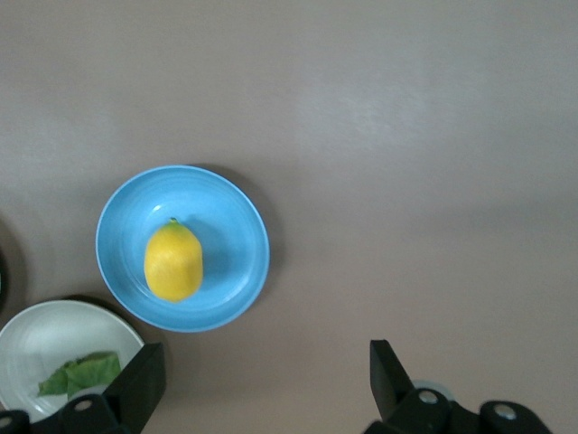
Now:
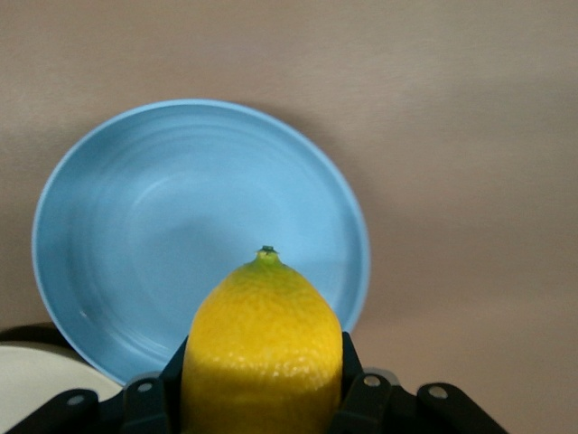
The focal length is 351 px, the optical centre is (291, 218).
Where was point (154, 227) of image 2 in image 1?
[157, 230]
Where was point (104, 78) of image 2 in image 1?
[132, 154]
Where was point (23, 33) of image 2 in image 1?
[94, 135]
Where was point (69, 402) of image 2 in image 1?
on the gripper
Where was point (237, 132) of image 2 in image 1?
[198, 179]
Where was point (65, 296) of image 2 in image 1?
[109, 269]
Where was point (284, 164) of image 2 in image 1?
[223, 194]
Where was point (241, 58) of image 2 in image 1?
[201, 142]
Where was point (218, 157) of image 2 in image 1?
[190, 192]
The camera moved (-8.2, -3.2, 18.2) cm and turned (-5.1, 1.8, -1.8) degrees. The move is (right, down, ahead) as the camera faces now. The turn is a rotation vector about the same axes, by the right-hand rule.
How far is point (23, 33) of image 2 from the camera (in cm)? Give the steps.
Same point in image 1: (94, 135)
Lens distortion: small
Without the rotation = (94, 135) rotated by (5.1, -1.8, 1.8) degrees = (77, 93)
Shift in y = 93 - 33 = 60 px
Pixels from centre = 93 - 218 = -125 px
Depth = (focal length * move down - pixels from centre * move ahead) / shift = (351 * (-3.2) - (-125) * 18.2) / 60 = (-1123.2 - (-2275)) / 60 = 1151.8 / 60 = 19.2 cm
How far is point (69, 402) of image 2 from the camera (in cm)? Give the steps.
Same point in image 1: it moves with the camera, so can't triangulate
Depth ~ 10.1 cm
